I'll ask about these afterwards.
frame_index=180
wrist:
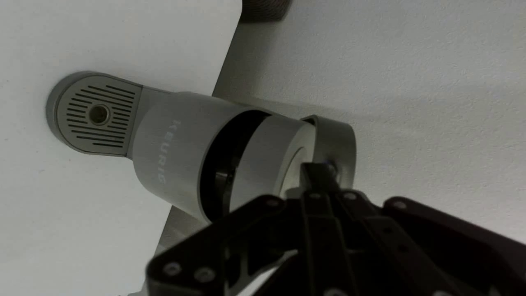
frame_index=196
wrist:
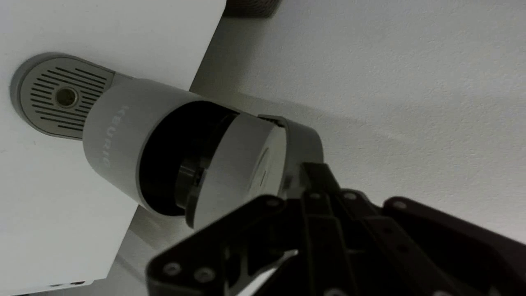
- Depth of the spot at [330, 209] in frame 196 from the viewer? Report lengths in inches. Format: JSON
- {"value_in": 4.7}
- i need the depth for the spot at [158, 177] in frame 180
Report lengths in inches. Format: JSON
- {"value_in": 9.7}
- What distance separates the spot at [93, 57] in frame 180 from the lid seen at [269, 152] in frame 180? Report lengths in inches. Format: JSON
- {"value_in": 12.5}
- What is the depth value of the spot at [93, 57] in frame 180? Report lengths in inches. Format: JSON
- {"value_in": 15.5}
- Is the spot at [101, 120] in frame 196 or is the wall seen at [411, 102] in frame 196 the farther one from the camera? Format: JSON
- {"value": "wall seen at [411, 102] in frame 196"}
